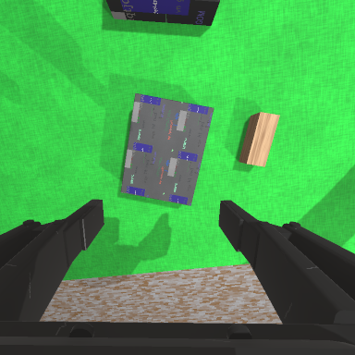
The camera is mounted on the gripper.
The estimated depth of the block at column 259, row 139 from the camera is 0.224 m.
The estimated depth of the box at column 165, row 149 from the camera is 0.206 m.
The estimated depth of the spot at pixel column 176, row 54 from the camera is 0.222 m.
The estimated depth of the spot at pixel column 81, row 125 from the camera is 0.229 m.
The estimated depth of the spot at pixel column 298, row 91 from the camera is 0.241 m.
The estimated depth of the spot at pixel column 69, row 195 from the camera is 0.247 m.
